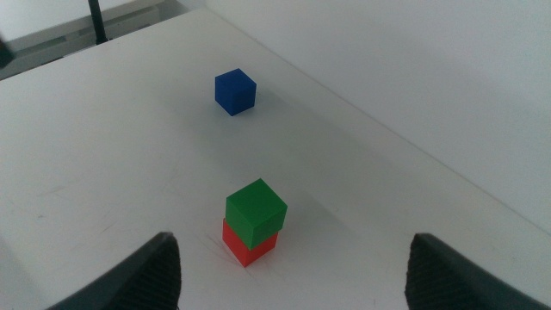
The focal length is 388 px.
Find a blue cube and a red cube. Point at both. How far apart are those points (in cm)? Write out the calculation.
Blue cube: pixel (234, 92), depth ≈ 62.6 cm
Red cube: pixel (247, 256), depth ≈ 46.5 cm
Offset across the image ≈ 22.5 cm
Depth offset = 62.6 - 46.5 = 16.1 cm
Straight-line distance = √(offset across the image² + depth offset²) = √(22.5² + 16.1²) = 27.7 cm
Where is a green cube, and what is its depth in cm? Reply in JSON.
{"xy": [255, 211], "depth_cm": 42.3}
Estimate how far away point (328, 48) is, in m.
0.710
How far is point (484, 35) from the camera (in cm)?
51.8
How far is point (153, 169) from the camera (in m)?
0.566
